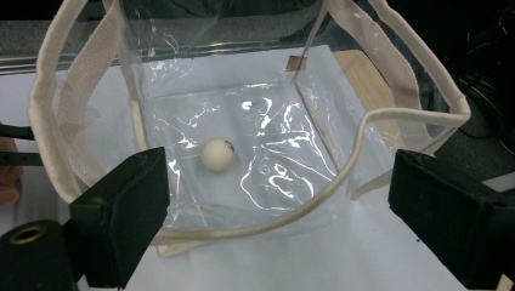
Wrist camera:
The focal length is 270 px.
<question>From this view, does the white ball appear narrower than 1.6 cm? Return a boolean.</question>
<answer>False</answer>
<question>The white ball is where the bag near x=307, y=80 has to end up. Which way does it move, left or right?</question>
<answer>Left</answer>
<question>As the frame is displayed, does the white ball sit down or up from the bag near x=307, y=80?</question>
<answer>Down</answer>
